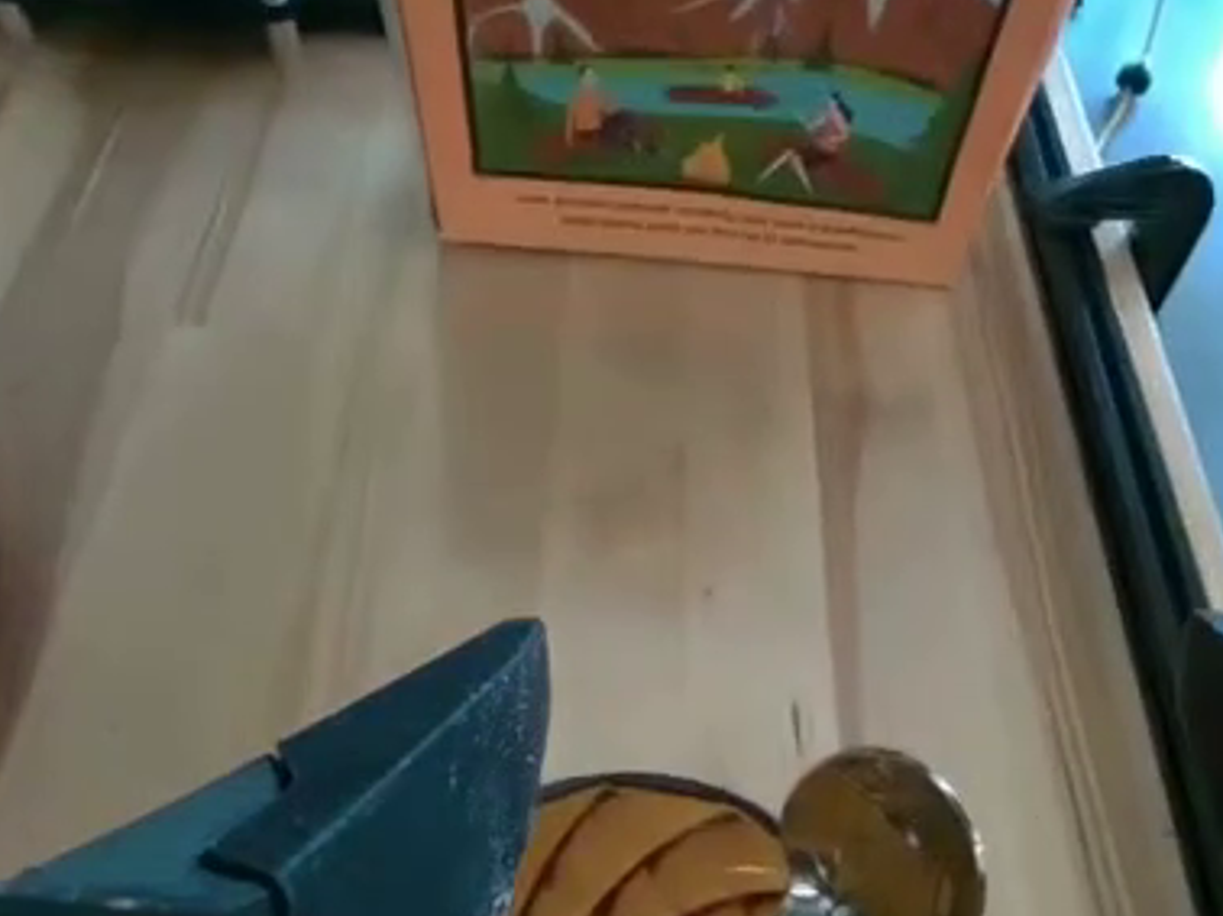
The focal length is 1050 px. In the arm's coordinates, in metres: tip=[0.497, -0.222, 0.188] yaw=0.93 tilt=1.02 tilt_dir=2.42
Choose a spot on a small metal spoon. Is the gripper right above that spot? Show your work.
Small metal spoon: pixel (881, 846)
Spot straight below the gripper: (779, 867)
Offset right in the picture ≈ 0.012 m
Offset up in the picture ≈ -0.004 m
Picture right, in the arm's axes = (cos(yaw), sin(yaw)) = (cos(0.93), sin(0.93)) = (0.598, 0.802)
Picture up, in the arm's axes = (-sin(yaw), cos(yaw)) = (-0.802, 0.598)
Move = offset right · picture right + offset up · picture up = 0.012 · (0.598, 0.802) + (-0.004) · (-0.802, 0.598) = (0.010, 0.007) m
Target = tip + move = (0.497, -0.222) + (0.010, 0.007) = (0.507, -0.215) m
Distance to move = √(0.010² + 0.007²) = 0.012 m
Lined up (within 0.02 m)? 0.012 < 0.02, so yes
